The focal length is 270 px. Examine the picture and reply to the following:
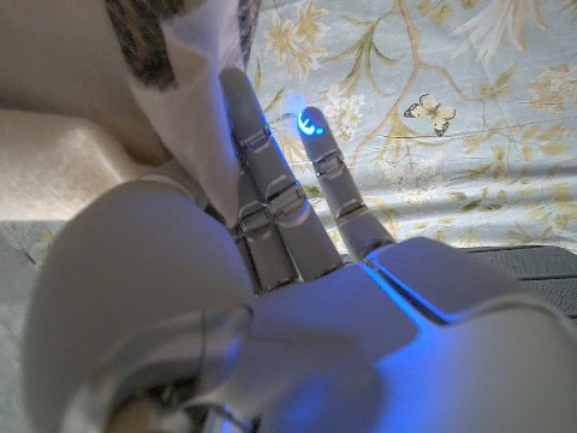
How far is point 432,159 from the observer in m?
0.565

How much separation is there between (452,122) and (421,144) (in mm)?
58

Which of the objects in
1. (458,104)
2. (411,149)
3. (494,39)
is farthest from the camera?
(411,149)

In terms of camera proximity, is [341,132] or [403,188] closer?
[341,132]

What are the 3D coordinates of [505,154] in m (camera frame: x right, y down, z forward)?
(0.401, -0.106, 0.554)

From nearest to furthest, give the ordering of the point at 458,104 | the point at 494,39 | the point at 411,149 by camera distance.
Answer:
the point at 494,39 → the point at 458,104 → the point at 411,149

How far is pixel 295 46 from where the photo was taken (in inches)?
18.70

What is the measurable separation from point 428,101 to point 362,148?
12.8 cm

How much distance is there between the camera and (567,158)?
54.8 cm

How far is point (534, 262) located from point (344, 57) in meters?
0.592

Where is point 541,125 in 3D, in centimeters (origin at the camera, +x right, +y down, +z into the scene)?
(43.5, -14.4, 52.3)

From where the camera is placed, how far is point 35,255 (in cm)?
82.0

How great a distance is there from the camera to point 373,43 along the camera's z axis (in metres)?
0.470

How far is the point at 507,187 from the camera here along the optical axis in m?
0.583

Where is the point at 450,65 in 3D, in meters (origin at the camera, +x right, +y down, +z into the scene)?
(0.263, -0.229, 0.482)

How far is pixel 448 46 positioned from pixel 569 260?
0.527 m

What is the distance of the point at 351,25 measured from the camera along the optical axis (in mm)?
458

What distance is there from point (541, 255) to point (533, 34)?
16.67 inches

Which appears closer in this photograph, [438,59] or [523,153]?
[438,59]

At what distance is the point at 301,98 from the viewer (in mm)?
517

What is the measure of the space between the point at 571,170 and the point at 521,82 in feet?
0.653

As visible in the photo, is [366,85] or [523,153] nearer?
[366,85]

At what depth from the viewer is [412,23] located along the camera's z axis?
454mm
